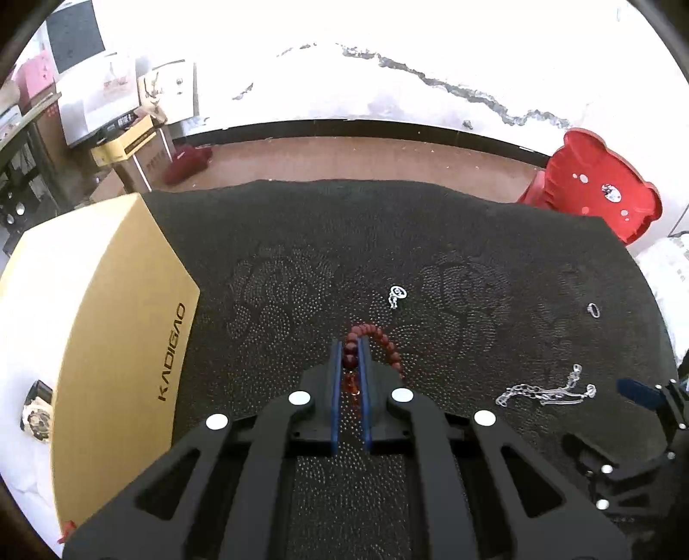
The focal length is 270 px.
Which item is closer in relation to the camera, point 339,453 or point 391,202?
point 339,453

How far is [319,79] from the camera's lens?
1.028 meters

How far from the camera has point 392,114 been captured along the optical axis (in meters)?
1.179

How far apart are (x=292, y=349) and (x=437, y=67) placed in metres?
1.419

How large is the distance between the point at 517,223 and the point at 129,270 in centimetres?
37.2

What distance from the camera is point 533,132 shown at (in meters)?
1.119

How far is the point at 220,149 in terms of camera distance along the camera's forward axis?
4.099 ft

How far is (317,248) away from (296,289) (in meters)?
0.046

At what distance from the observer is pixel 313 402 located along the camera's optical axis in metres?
0.078

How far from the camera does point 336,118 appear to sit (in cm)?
120.8

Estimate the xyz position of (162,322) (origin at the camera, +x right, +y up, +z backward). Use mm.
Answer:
(-122, -29, -144)

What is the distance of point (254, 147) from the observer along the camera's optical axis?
124.3cm

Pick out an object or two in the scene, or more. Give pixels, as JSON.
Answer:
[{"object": "box", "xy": [108, 310]}, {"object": "bracelet", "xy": [390, 349]}]

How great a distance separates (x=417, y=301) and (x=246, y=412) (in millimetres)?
153

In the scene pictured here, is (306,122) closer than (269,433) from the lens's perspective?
No

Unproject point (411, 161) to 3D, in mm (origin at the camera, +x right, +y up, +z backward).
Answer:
(320, 569, -1162)

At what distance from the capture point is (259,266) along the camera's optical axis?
0.733 ft

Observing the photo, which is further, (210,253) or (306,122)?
(306,122)
